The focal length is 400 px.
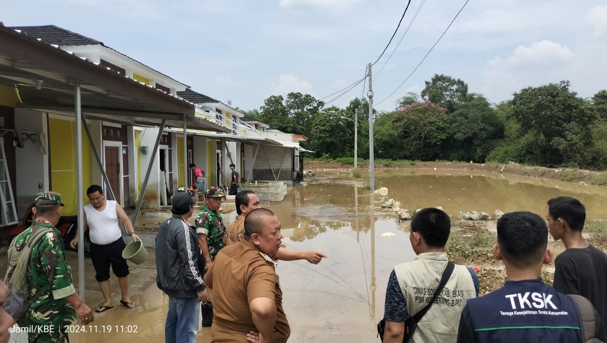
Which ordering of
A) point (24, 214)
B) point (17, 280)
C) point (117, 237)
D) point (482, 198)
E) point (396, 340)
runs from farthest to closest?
point (482, 198)
point (24, 214)
point (117, 237)
point (17, 280)
point (396, 340)

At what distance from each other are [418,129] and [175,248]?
46.8 m

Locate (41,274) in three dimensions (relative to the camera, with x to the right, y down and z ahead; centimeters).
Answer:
(-172, 68, 263)

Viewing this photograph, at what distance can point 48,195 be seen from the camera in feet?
9.20

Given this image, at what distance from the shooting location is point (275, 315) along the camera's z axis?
6.42 feet

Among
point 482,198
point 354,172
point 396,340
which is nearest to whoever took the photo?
point 396,340

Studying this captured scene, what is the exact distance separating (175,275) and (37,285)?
967mm

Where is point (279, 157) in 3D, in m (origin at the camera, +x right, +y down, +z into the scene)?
(-1.51, -0.86, 24.66)

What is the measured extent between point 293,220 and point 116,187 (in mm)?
4932

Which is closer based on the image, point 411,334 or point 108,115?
point 411,334

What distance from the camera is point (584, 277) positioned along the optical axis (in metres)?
2.24

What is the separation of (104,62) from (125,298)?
7.66 meters

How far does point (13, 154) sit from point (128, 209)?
4389 millimetres

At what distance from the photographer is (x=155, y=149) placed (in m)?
7.27

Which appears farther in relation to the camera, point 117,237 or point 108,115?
point 108,115

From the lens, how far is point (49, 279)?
2.64m

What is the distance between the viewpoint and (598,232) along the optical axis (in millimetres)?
9461

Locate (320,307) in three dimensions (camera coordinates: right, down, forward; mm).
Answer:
(223, 1772, 5215)

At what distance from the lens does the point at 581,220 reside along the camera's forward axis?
2461 millimetres

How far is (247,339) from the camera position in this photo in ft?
6.68

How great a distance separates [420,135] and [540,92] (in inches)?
626

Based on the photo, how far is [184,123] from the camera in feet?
23.0

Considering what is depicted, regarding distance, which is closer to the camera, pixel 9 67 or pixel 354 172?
pixel 9 67
